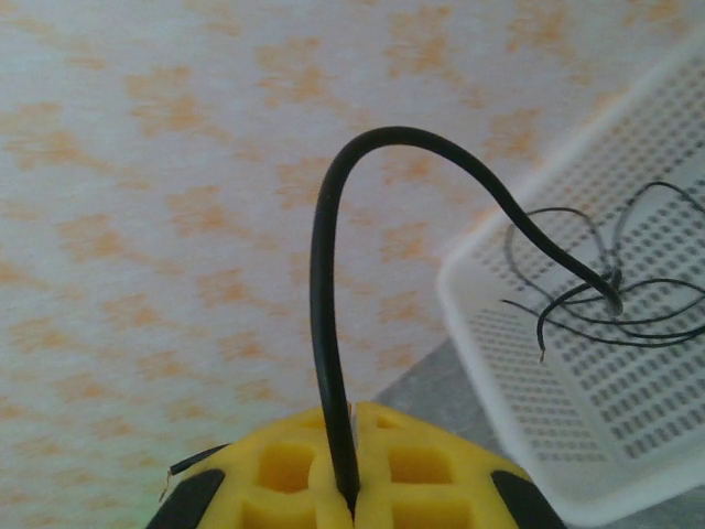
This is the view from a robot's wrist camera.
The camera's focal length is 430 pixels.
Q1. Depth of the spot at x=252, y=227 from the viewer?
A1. ~39.1 centimeters

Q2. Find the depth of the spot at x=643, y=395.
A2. ~36.0 centimeters

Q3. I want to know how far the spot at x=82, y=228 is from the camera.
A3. ~35.6 centimeters

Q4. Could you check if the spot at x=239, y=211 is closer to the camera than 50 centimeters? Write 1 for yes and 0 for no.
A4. 1

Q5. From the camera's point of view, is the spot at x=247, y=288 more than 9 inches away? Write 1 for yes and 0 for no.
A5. 1

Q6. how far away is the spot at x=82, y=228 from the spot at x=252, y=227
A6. ~13.9 centimeters

